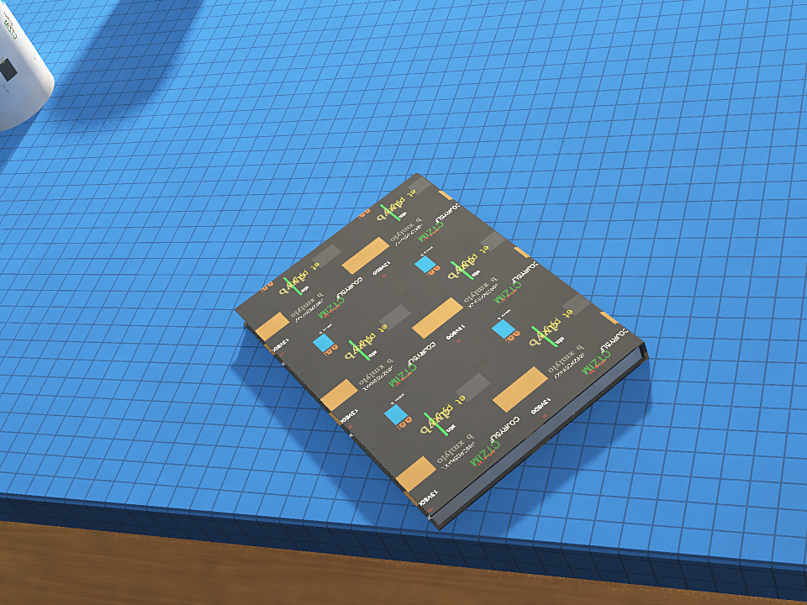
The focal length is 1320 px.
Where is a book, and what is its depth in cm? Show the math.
Pixel: (439, 344)
Edges: (342, 427), (526, 253)
Size in pixels = sqrt((526 - 342)^2 + (427 - 253)^2) = 253 px
Real size ≈ 12.8 cm
Distance from the camera = focal length * real size / size in pixels = 1320 * 12.8 / 253 = 66.8 cm
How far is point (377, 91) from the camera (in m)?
0.808
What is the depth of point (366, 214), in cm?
71.8
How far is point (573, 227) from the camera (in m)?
0.681
